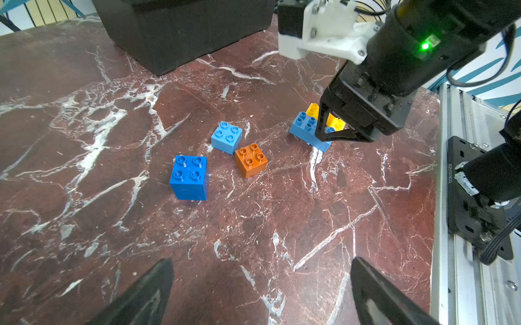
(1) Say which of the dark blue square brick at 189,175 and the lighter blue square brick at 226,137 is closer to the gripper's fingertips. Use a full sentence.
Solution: Considering the dark blue square brick at 189,175 and the lighter blue square brick at 226,137, the one nearest the gripper tips turns out to be the dark blue square brick.
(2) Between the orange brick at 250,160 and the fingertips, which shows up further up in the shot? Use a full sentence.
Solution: The orange brick at 250,160 is further up in the shot.
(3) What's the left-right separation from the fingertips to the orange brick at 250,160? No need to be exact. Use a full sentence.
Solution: The left-right offset of the orange brick at 250,160 with respect to the end effector is 12 mm left.
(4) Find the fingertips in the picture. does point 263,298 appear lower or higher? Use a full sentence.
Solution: Point 263,298 is lower in the picture.
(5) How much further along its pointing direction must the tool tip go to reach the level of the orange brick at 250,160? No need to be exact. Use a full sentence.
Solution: The approach-axis offset between the TCP and the orange brick at 250,160 is 142 mm.
